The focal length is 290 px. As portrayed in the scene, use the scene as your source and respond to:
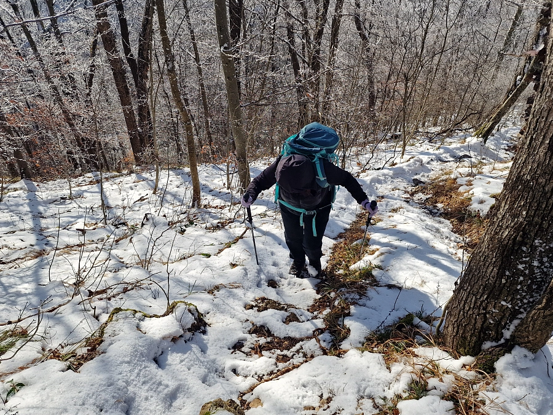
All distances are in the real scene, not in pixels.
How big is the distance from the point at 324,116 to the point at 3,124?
903 centimetres

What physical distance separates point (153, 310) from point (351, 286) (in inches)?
83.0

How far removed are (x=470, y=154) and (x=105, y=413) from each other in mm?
9301

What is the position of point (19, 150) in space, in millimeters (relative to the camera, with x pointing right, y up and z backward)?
(-9216, 2017, -10687)

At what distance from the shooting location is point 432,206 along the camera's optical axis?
213 inches

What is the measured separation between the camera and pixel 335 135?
301cm

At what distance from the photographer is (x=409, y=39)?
682 centimetres

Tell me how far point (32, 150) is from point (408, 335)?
17008mm

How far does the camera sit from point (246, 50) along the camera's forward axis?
4815 millimetres

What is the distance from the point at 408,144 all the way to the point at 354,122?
3209 millimetres

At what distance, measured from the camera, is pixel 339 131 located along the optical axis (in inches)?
321

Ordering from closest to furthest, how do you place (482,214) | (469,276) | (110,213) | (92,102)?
1. (469,276)
2. (482,214)
3. (110,213)
4. (92,102)

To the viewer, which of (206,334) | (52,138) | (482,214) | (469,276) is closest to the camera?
(469,276)

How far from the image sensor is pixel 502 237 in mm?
1794

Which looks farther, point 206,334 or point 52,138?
point 52,138

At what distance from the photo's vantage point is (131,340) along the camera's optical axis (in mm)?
2065

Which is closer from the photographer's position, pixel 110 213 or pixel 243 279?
pixel 243 279

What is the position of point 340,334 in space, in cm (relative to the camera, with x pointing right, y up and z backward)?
(59, -117, -261)

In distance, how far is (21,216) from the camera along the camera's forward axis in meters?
6.21

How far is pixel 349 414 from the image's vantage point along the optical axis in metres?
1.88

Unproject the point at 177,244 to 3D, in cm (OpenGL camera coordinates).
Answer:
(-148, -56, -438)

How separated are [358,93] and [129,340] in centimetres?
799
